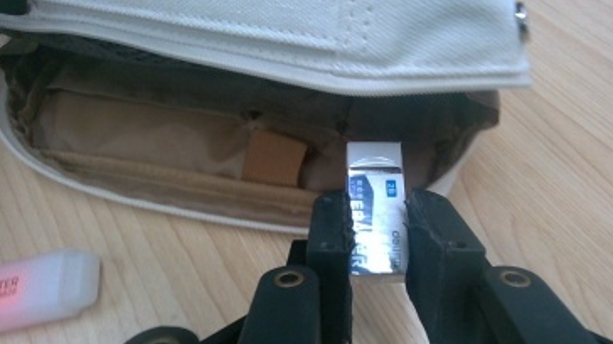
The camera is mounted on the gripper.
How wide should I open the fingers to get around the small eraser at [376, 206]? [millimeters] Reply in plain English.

A grasp on the small eraser at [376, 206] requires a jaw opening of about 13 millimeters.

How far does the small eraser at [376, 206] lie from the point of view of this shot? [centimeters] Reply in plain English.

The small eraser at [376, 206] lies at roughly 9.0 centimeters from the camera.

